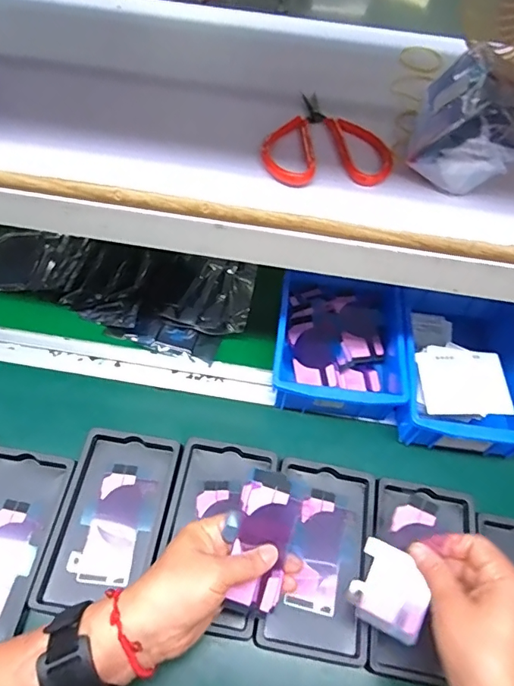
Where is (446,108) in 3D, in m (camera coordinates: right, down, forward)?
(0.141, -0.174, 0.356)

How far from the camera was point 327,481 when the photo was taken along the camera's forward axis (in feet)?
1.55

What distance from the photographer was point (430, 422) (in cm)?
45.2

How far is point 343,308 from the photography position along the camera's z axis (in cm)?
56.7

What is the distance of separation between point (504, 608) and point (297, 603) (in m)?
0.17

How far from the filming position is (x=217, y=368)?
21.22 inches

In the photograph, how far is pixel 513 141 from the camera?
0.33 meters

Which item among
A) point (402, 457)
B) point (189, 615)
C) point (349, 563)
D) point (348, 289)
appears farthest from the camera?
point (348, 289)

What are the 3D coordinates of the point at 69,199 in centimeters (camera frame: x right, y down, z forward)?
(-14.3, -10.9, 36.7)

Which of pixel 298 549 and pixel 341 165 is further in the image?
pixel 298 549

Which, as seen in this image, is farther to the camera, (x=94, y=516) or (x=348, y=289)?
(x=348, y=289)

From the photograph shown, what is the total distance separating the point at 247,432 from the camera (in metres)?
0.52

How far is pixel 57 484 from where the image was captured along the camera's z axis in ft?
1.49

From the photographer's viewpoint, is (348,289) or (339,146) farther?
(348,289)

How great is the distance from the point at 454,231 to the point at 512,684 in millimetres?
295

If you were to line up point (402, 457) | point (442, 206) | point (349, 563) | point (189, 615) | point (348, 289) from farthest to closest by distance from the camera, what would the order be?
1. point (348, 289)
2. point (402, 457)
3. point (349, 563)
4. point (442, 206)
5. point (189, 615)

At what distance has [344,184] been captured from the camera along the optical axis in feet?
1.21

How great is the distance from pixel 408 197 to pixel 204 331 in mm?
273

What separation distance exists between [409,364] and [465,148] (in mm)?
218

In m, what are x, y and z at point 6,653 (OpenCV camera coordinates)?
(-0.168, 0.208, 0.322)

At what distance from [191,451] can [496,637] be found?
11.21 inches

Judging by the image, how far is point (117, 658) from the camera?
0.32 meters

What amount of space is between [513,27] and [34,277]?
0.54 metres
